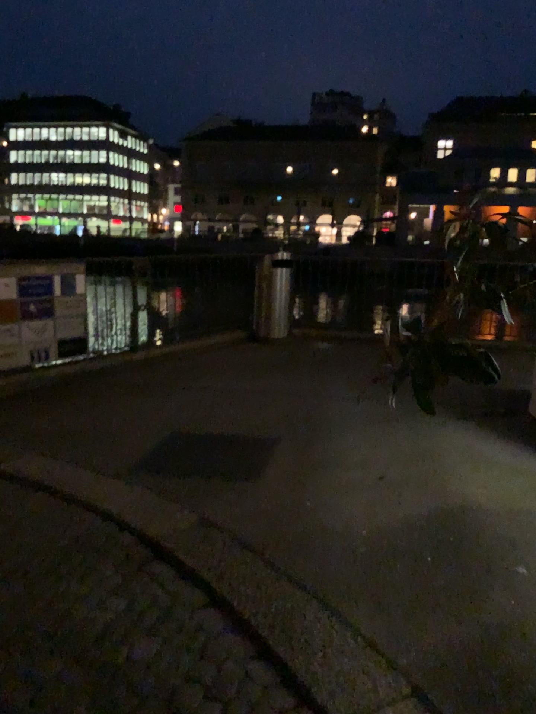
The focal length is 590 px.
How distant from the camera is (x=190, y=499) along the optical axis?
10.6 feet

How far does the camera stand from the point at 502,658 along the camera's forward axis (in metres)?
1.98

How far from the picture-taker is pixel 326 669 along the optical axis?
195 cm

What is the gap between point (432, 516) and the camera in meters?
3.01

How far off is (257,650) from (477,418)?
3.00 m

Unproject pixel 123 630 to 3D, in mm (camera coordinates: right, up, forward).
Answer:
(-523, -1023, 2158)

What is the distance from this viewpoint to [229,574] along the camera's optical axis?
2527 millimetres

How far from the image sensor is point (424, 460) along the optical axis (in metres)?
3.75

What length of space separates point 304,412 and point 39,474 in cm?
209

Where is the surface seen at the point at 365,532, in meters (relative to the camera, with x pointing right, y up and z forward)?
(0.47, -0.88, 2.86)

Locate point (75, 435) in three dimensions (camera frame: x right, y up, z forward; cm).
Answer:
(-137, -62, 425)

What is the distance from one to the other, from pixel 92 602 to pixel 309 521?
3.68 ft

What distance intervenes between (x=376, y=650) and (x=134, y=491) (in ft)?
5.74

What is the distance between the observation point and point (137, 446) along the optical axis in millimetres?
4039

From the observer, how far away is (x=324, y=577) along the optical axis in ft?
8.14

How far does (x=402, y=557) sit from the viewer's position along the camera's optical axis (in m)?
2.62

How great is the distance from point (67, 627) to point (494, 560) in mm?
1764
